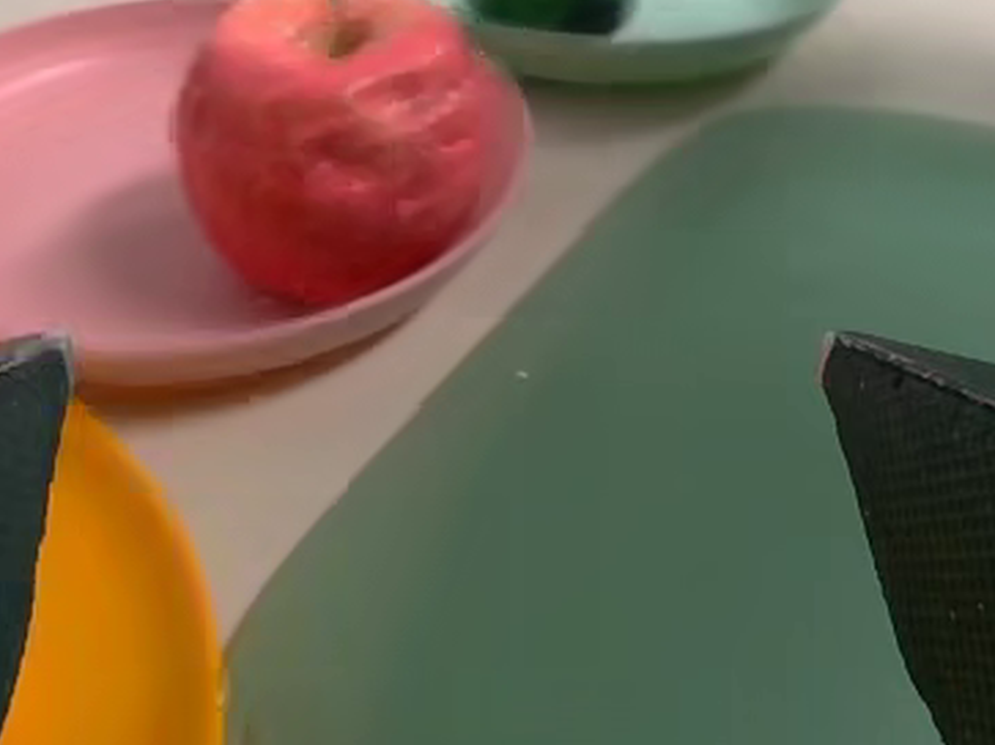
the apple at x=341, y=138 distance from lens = 9.3 inches
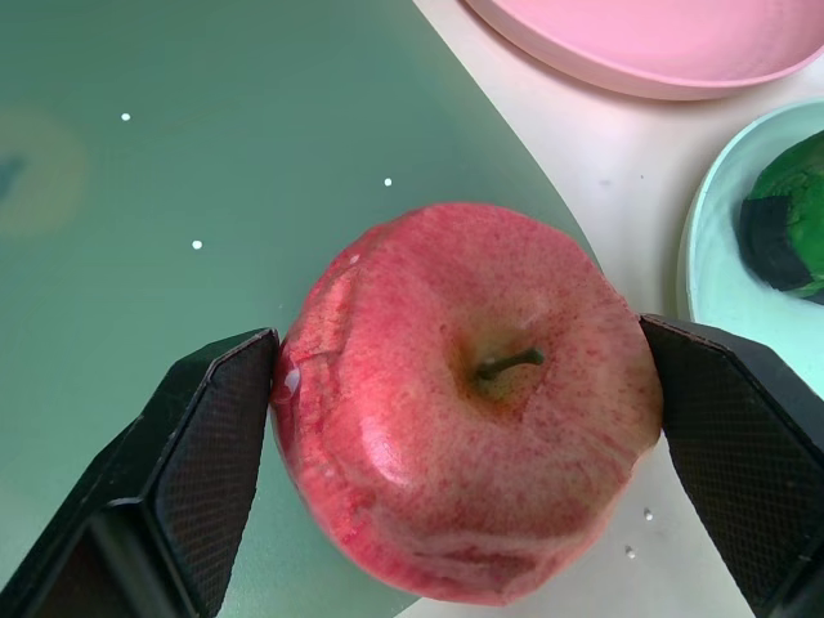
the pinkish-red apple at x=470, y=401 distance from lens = 3.2 inches
